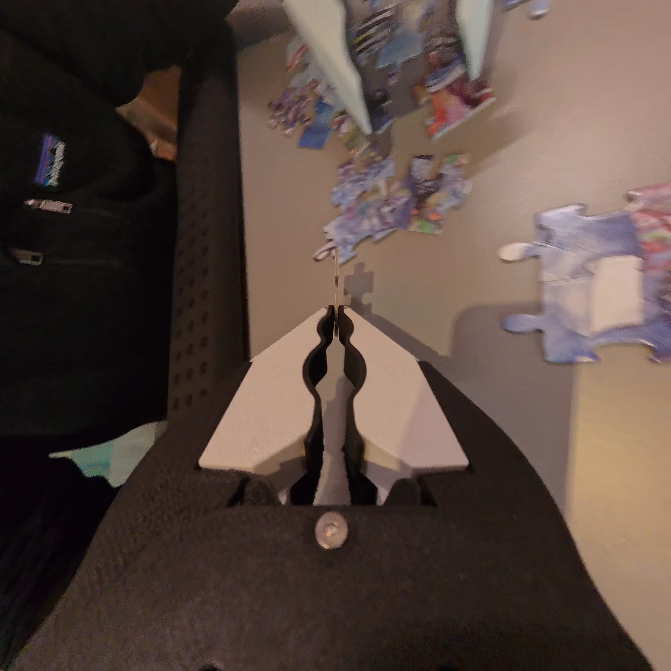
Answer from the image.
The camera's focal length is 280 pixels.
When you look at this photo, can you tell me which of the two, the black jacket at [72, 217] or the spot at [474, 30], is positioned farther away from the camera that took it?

The black jacket at [72, 217].

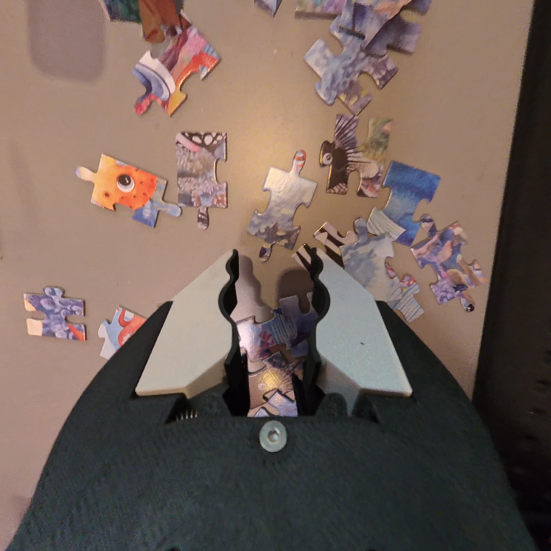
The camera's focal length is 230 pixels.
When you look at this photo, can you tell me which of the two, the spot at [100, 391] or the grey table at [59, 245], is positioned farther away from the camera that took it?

The grey table at [59, 245].

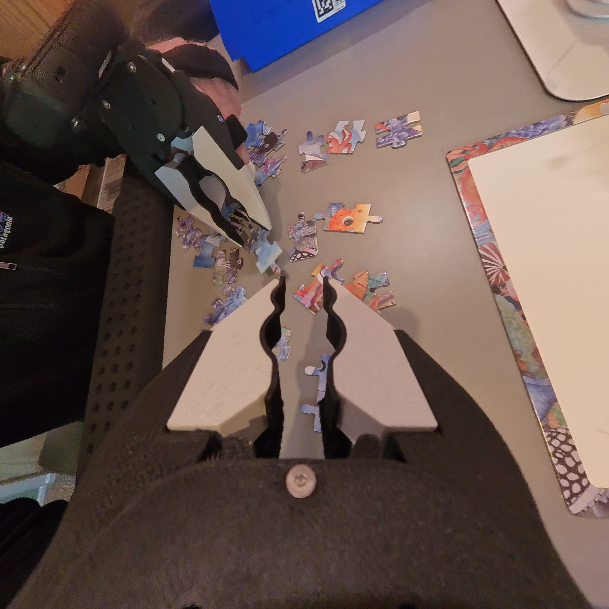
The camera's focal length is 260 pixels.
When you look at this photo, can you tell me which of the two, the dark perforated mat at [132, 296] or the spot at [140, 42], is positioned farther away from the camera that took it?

The dark perforated mat at [132, 296].

